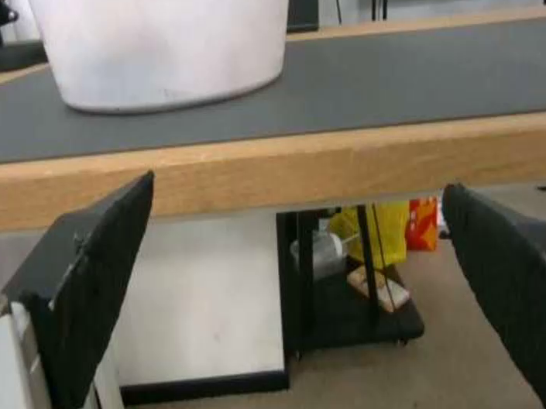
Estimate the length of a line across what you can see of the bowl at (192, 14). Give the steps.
Actual size ≈ 18.6 cm
Opposite edges: (32, 14), (287, 14)
Apparent size = 287 - 32 = 255 px
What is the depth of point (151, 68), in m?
0.247
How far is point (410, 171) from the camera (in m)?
0.195
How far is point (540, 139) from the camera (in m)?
0.192
